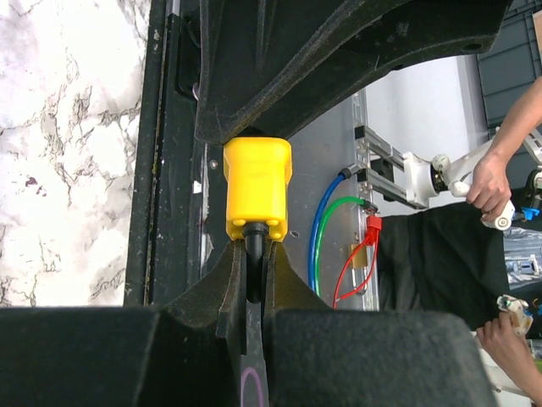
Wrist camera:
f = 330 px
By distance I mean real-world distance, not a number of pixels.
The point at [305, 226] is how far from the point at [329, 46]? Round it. 20 in
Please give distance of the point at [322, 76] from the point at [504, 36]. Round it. 95 in
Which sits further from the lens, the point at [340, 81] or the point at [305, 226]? The point at [305, 226]
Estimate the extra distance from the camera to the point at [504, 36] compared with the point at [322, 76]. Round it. 70 in
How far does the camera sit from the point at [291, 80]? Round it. 5 in
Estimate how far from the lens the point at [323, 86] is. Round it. 6 in
